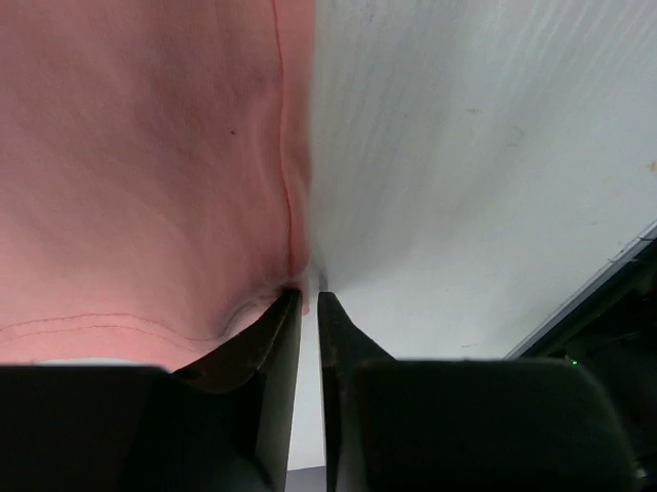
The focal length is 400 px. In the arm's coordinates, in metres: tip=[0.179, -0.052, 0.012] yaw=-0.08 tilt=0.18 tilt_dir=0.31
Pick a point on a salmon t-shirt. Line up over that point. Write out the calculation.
Salmon t-shirt: pixel (156, 156)
Spot straight below the gripper: (309, 297)
Offset right in the picture ≈ -0.035 m
Offset up in the picture ≈ 0.066 m
Picture right, in the arm's axes = (cos(yaw), sin(yaw)) = (cos(-0.08), sin(-0.08)) = (0.997, -0.080)
Picture up, in the arm's axes = (-sin(yaw), cos(yaw)) = (0.080, 0.997)
Move = offset right × picture right + offset up × picture up = -0.035 × (0.997, -0.080) + 0.066 × (0.080, 0.997) = (-0.030, 0.069) m
New position = tip + move = (0.179, -0.052) + (-0.030, 0.069) = (0.149, 0.017) m
Length of the move = √((-0.030)² + 0.069²) = 0.075 m
Lined up to begin with (within 0.02 m)? 0.075 ≥ 0.02, so no
